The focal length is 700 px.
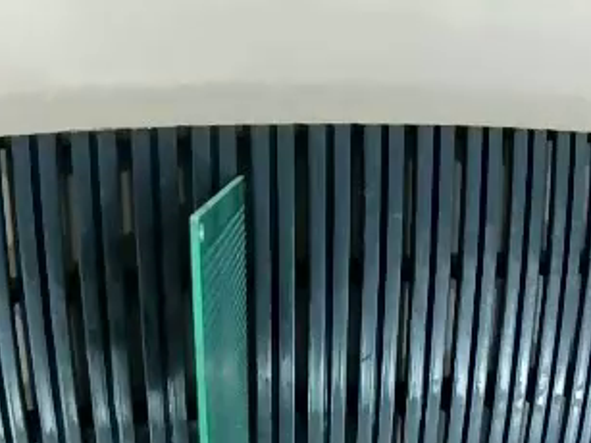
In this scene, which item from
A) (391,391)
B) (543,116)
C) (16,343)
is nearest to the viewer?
(16,343)

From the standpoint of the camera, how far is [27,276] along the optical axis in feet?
0.583

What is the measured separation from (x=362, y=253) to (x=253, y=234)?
0.107 feet

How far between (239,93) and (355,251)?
5.8 centimetres

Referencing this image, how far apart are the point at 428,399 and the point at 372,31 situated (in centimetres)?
11.6

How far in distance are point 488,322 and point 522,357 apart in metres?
0.019

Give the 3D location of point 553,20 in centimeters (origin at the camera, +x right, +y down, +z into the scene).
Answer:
(8.9, -7.1, 22.2)

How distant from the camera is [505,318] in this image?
0.209m

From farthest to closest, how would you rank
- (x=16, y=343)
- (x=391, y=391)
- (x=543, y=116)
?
(x=543, y=116)
(x=391, y=391)
(x=16, y=343)

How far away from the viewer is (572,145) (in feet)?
0.678

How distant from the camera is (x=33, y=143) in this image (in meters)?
0.175

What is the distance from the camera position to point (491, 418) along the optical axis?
21.4 cm

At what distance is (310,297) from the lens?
0.642 feet

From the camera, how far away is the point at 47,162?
0.174 meters

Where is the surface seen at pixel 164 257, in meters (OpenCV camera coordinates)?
(-0.036, 0.009, 0.186)

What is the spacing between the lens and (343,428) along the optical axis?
204mm

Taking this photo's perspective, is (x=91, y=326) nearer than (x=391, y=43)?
Yes

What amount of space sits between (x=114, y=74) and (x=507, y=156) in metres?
0.119

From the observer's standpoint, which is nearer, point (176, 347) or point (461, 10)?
point (176, 347)

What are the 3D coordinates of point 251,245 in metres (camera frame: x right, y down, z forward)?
(-0.012, 0.007, 0.193)

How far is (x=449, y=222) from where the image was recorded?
20.0 cm

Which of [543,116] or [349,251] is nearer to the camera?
[349,251]

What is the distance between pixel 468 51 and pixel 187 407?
143 millimetres
